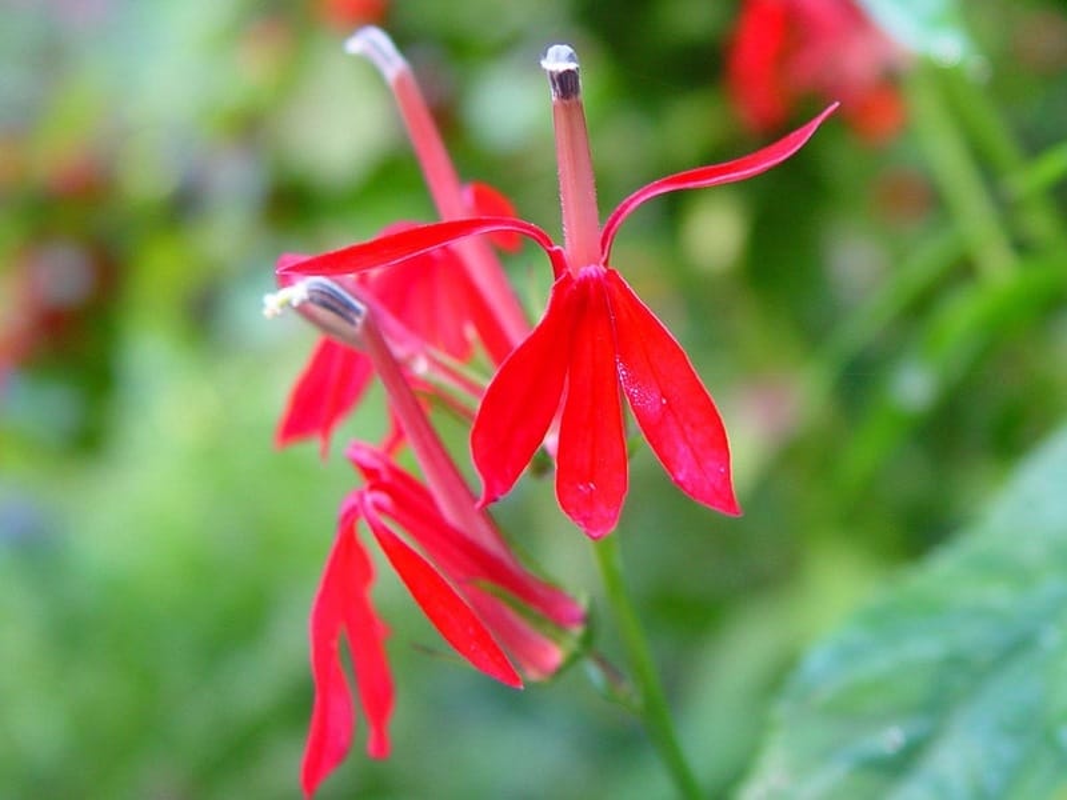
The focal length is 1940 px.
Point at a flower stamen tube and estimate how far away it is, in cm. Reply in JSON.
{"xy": [574, 159], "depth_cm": 15.7}
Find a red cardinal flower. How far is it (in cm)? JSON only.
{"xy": [584, 342], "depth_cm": 15.1}
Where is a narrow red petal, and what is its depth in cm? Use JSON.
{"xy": [414, 244], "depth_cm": 14.8}
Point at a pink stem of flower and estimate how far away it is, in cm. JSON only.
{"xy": [442, 180], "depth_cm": 17.7}
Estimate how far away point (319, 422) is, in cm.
17.8
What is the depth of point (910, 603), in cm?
19.4
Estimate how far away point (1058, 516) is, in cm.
19.6
